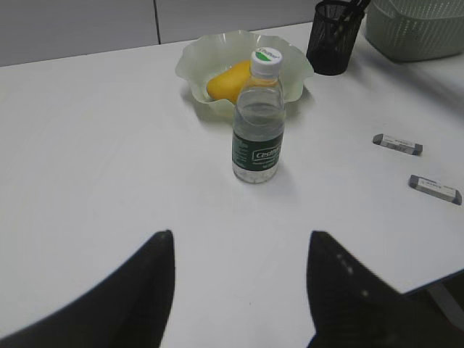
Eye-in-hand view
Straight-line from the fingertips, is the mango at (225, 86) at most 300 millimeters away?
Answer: No.
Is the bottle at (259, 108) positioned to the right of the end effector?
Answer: Yes.
